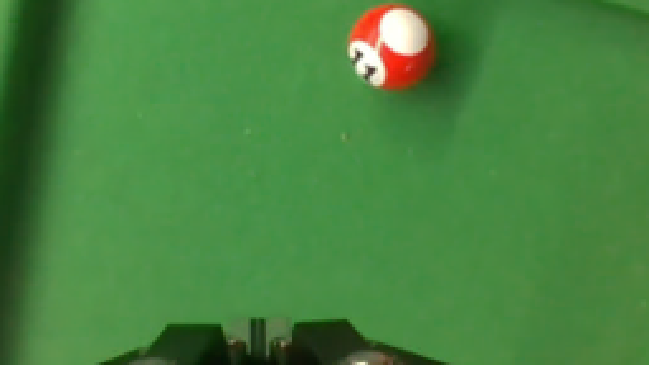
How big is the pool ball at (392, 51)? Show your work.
True size ≈ 2.4 cm
Opposite edges: (392, 6), (392, 89)
Size in the image = 89 - 6 = 83 px
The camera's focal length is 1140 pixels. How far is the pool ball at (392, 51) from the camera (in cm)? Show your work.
Depth = focal length * true size / size in the image = 1140 * 2.4 / 83 = 33.0 cm
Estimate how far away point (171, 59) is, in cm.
34.4
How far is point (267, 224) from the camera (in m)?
0.34
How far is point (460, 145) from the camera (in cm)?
34.3
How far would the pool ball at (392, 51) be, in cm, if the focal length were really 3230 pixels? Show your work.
Depth = focal length * true size / size in the image = 3230 * 2.4 / 83 = 93.4 cm
